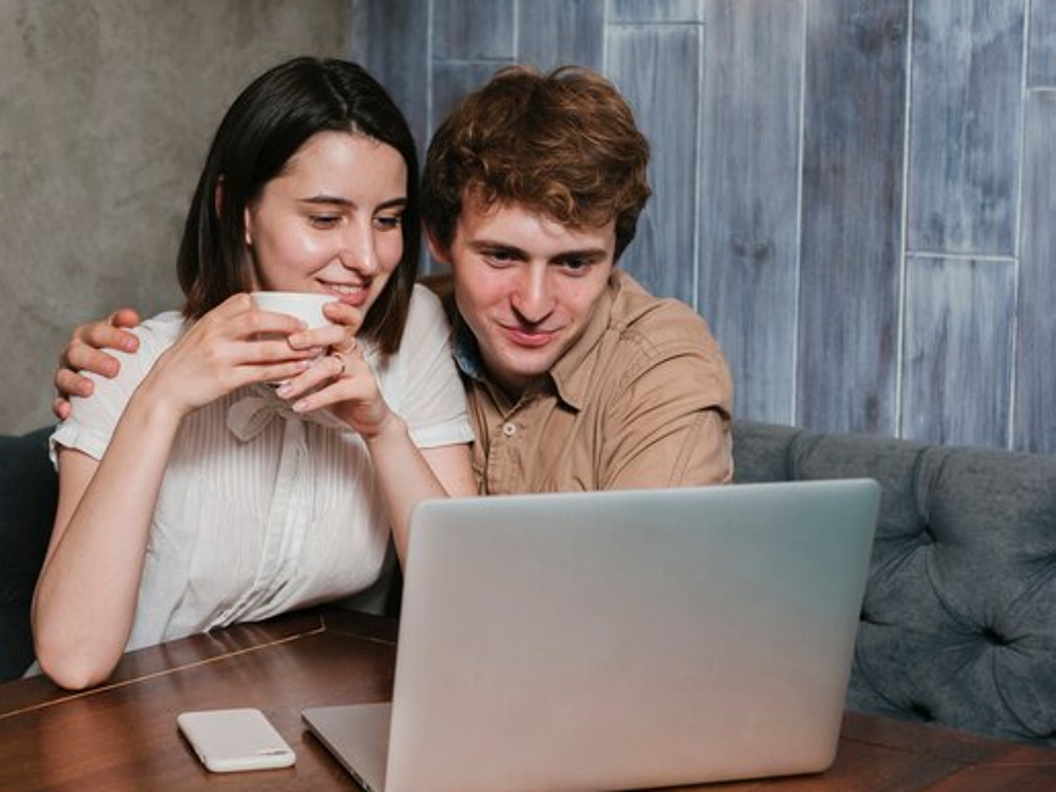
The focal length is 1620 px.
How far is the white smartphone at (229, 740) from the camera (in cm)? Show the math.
Opposite edges: (177, 716), (296, 762)
True span across the view ~ 10.5 cm
Span in pixels = sqrt((296 - 177)**2 + (762 - 716)**2) = 128 px
Distance from the camera = focal length * true span / span in pixels = 1620 * 10.5 / 128 = 132.9 cm
